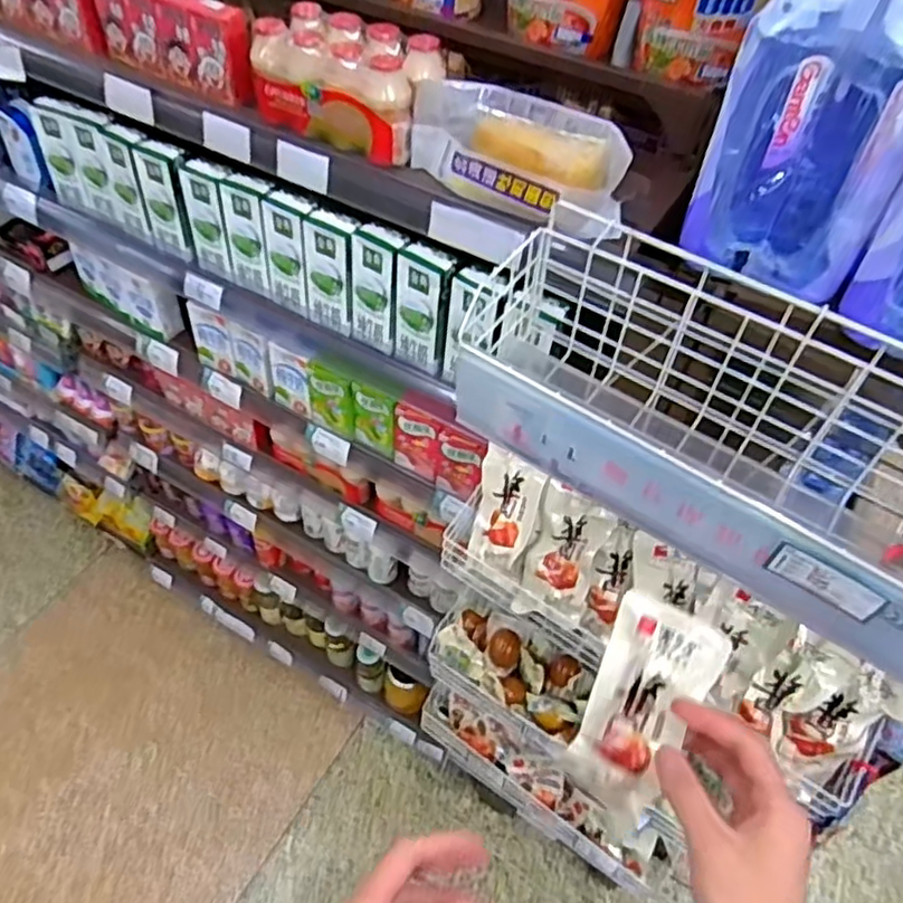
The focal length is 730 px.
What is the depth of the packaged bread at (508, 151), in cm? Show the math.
Endpoints: (413, 115), (624, 178)
True size ~ 19.6 cm
Size in the image = sqrt((624 - 413)**2 + (178 - 115)**2) = 220 px
Distance from the camera = focal length * true size / size in the image = 730 * 19.6 / 220 = 65.0 cm
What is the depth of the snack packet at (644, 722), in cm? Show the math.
Endpoints: (684, 610), (596, 800)
True size ~ 14.2 cm
Size in the image = sqrt((684 - 596)**2 + (800 - 610)**2) = 209 px
Distance from the camera = focal length * true size / size in the image = 730 * 14.2 / 209 = 49.6 cm
